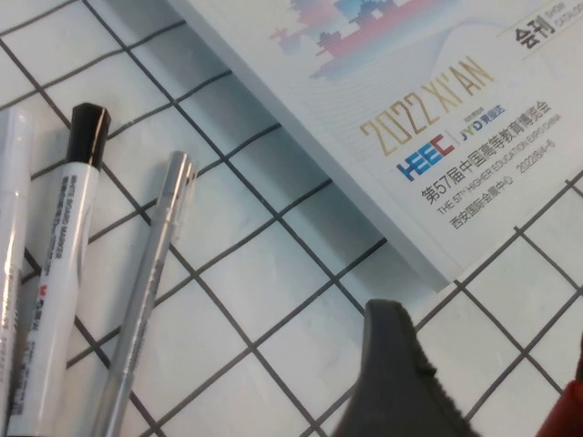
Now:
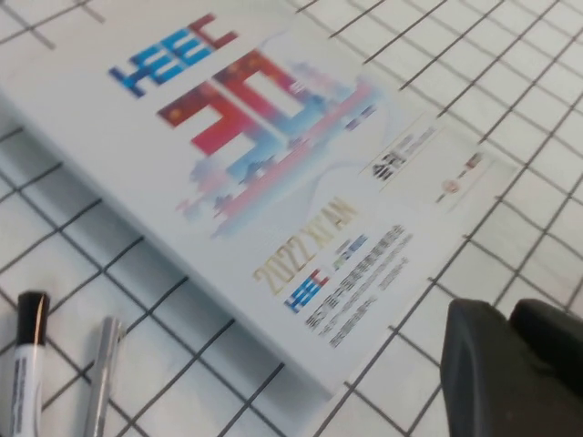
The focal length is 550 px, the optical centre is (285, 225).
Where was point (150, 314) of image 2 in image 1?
[226, 161]
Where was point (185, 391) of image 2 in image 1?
[260, 254]
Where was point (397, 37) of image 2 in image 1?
out of view
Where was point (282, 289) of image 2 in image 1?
[395, 151]
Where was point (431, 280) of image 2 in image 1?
[566, 182]
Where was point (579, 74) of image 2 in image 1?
out of view
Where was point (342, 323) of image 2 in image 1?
[468, 202]
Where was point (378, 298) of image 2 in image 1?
[514, 180]
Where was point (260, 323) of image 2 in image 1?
[365, 183]
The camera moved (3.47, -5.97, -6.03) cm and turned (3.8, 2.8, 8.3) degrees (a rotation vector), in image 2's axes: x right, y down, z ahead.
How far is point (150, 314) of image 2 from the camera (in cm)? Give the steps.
In image 1: (226, 161)
Lens distortion: small
Without the rotation = (226, 161) rotated by (-3.8, -2.8, -8.3) degrees = (193, 208)
Shift in y = 208 - 314 = -106 px
Pixels from centre = 208 - 225 = -17 px
Depth = (focal length * move down - pixels from centre * move ahead) / shift = (550 * (-5.97) - (-17) * (-6.03)) / (-106) = (-3283.5 - 102.51) / (-106) = -3386.01 / (-106) = 31.9 cm
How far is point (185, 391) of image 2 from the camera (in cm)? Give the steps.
In image 1: (260, 254)
Lens distortion: small
Without the rotation = (260, 254) rotated by (-3.8, -2.8, -8.3) degrees = (240, 296)
Shift in y = 296 - 391 = -95 px
Pixels from centre = 296 - 225 = 71 px
Depth = (focal length * move down - pixels from centre * move ahead) / shift = (550 * (-5.97) - 71 * (-6.03)) / (-95) = (-3283.5 - (-428.13)) / (-95) = -2855.37 / (-95) = 30.1 cm
